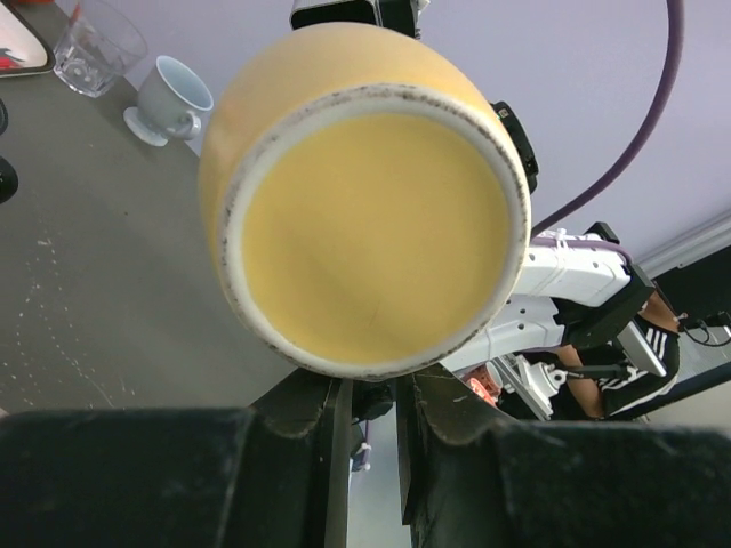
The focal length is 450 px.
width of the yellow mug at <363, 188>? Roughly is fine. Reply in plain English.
The yellow mug at <363, 188>: about 54 mm.
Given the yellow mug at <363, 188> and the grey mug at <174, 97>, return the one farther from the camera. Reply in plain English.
Probably the grey mug.
